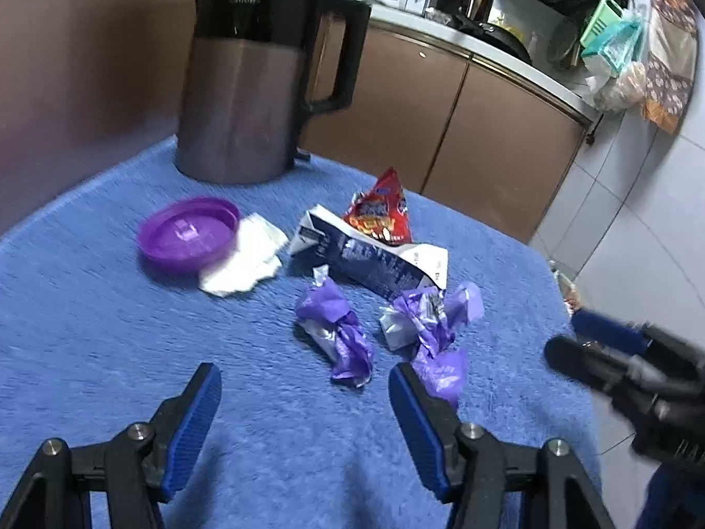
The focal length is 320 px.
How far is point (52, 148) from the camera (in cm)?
23.2
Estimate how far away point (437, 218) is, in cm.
38.0
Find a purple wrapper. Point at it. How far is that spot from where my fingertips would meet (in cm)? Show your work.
Where the fingertips would meet: pixel (305, 366), depth ≈ 13.1 cm
Purple wrapper: pixel (326, 314), depth ≈ 19.0 cm
Forward = object depth − fingertip depth = 19.0 − 13.1 = 5.9 cm
Right of the fingertips ≈ 1.2 cm
Down from the fingertips ≈ -1.6 cm
Straight-line distance = √(forward² + right² + down²) = √(5.9² + 1.2² + (-1.6)²) = 6.2 cm
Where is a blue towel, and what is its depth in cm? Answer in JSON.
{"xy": [305, 504], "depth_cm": 13.1}
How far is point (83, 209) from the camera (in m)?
0.26
